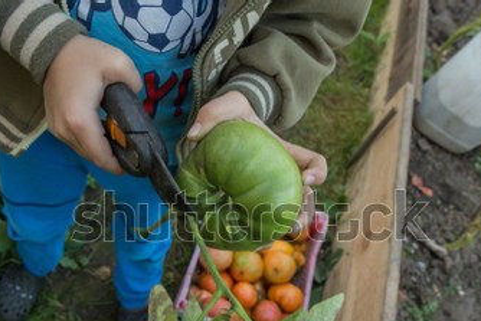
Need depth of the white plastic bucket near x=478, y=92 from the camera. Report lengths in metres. 1.685
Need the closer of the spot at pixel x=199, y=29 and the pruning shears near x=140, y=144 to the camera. pruning shears near x=140, y=144
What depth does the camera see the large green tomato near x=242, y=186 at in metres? 0.866
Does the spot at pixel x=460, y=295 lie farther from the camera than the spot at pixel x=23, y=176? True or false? True
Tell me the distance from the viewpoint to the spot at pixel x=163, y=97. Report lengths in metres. 1.019
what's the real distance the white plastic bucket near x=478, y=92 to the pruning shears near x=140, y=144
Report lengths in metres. 1.029
